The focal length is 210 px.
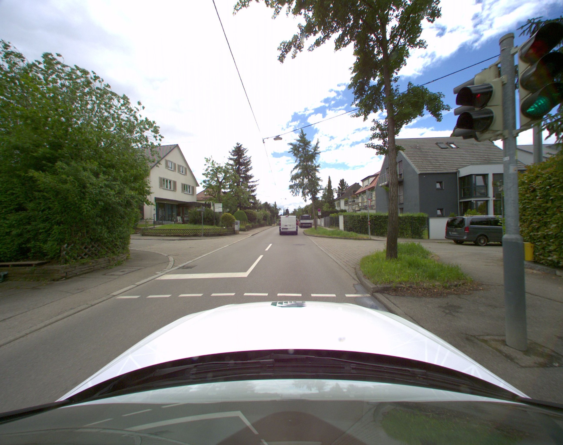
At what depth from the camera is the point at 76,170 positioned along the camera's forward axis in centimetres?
581

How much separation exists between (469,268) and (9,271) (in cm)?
1219

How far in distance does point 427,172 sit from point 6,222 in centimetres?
2754

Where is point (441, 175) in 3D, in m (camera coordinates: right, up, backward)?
(15.93, 4.58, -21.52)

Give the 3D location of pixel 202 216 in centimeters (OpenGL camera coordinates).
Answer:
(-868, 50, -2198)

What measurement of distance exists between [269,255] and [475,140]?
728cm

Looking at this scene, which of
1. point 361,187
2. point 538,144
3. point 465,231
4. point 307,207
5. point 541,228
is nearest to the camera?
point 541,228

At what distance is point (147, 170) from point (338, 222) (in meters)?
21.6

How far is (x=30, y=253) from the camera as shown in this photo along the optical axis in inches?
230

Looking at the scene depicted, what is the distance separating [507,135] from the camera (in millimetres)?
2386

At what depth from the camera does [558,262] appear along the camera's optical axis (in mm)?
4832

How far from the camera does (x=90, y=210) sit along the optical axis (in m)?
5.95

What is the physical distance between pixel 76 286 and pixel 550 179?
11.2 m

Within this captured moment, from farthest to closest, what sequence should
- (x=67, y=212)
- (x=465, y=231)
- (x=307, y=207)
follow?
1. (x=307, y=207)
2. (x=465, y=231)
3. (x=67, y=212)

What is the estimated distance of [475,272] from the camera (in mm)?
5350

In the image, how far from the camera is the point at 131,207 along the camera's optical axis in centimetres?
672

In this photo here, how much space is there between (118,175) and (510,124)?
31.0 ft

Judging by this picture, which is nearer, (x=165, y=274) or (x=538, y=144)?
(x=165, y=274)

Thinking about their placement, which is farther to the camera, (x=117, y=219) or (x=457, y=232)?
(x=457, y=232)

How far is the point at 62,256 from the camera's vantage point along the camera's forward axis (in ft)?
18.9

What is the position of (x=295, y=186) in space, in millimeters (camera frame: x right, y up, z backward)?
(1133, 3697, -22904)

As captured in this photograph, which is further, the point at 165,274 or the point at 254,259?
the point at 254,259

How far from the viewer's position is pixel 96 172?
6459mm
